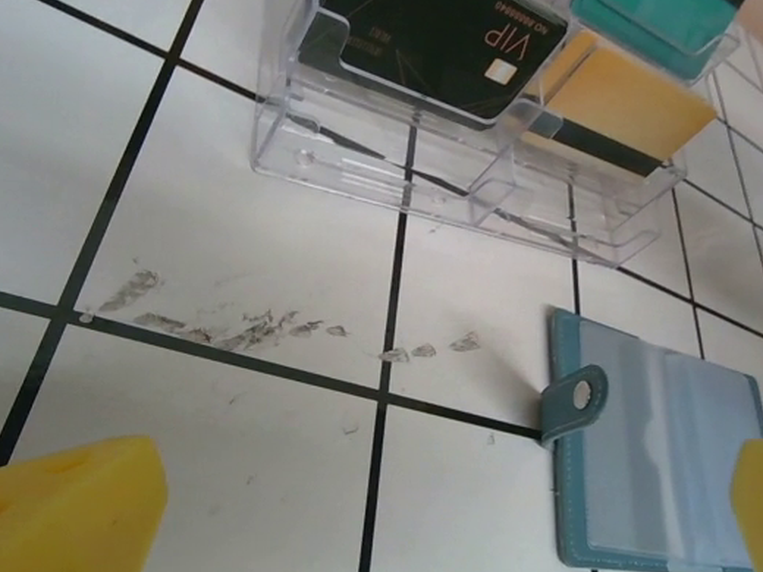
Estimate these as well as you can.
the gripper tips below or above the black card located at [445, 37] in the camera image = below
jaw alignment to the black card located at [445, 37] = left by 0.1 centimeters; up by 5.0 centimeters
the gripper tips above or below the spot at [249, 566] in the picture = above
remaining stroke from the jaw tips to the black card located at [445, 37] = 14.9 centimeters
